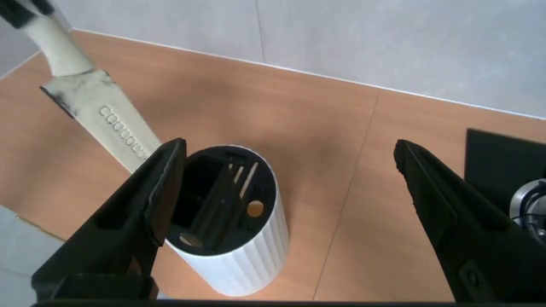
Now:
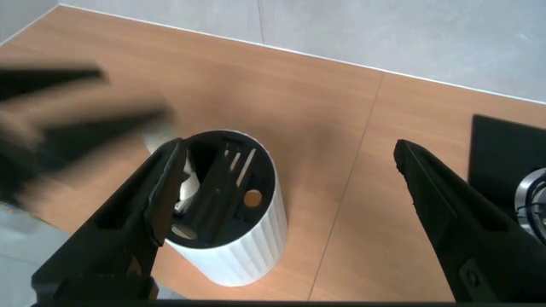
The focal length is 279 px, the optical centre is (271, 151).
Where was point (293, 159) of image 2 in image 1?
[294, 173]
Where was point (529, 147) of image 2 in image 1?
[522, 160]
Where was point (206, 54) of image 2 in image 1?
[211, 73]
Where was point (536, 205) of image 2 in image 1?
[530, 216]
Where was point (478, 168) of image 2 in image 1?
[473, 179]
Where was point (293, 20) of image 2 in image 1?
[293, 41]
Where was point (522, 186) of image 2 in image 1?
[516, 197]
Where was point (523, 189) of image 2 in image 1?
[517, 200]
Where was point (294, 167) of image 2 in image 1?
[295, 181]
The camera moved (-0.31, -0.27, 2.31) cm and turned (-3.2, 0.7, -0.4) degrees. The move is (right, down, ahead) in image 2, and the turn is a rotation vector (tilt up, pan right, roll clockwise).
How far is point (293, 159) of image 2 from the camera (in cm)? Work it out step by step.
Same point in image 1: (294, 173)
Lens distortion: small
Corrected for the turn = (294, 173) rotated by (3.2, -0.7, 0.4) degrees = (290, 158)
Shift in x = 290 - 293 = -3 px, too small to triangulate
Depth by eye: about 55.1 cm
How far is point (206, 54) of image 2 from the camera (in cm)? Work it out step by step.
Same point in image 1: (211, 73)
Lens distortion: small
Corrected for the turn = (211, 73) rotated by (3.2, -0.7, 0.4) degrees = (207, 55)
Shift in x = 207 - 206 = 1 px, too small to triangulate
Depth by eye: about 76.8 cm
